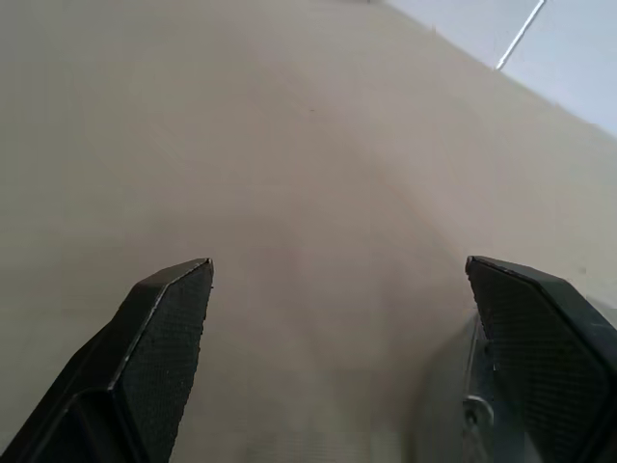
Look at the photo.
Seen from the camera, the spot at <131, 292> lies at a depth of seven centimetres.
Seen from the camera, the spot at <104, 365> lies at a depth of six centimetres.
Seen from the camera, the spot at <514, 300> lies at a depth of eight centimetres.
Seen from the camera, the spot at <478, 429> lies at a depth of nine centimetres.
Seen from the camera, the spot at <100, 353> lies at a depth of six centimetres.
